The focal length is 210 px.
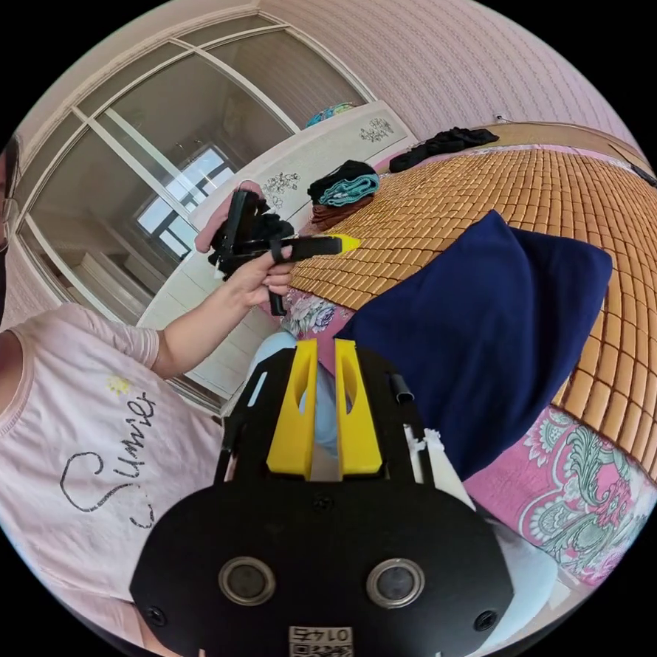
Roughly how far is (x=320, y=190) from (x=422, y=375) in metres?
0.794

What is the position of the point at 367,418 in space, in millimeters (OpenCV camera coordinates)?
(14, 33, 70)

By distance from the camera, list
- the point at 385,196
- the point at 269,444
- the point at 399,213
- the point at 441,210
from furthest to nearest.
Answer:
the point at 385,196
the point at 399,213
the point at 441,210
the point at 269,444

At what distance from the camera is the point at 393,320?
0.901 feet

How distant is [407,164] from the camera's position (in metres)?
0.841

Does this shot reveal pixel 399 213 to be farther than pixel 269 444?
Yes

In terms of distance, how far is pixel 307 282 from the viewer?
56.5 cm

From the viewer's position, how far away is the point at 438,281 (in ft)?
0.860

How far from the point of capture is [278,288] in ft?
1.040

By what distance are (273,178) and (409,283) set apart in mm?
1207

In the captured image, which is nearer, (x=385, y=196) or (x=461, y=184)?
(x=461, y=184)

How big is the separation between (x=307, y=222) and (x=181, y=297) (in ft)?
3.048

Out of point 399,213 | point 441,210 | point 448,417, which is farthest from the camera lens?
point 399,213

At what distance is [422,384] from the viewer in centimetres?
20.0

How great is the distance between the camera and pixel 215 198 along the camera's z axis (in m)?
0.953

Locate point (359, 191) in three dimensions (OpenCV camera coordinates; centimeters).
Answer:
(11.7, -50.4, 66.9)

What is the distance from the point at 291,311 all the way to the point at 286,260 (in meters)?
0.267

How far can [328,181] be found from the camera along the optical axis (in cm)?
69.0

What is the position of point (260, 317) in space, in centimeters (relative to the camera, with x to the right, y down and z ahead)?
(-46.2, -7.6, 137.4)

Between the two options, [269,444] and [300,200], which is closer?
[269,444]

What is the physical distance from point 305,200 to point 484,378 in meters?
1.328

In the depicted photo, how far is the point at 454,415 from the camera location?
0.162m

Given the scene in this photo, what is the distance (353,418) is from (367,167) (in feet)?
2.969
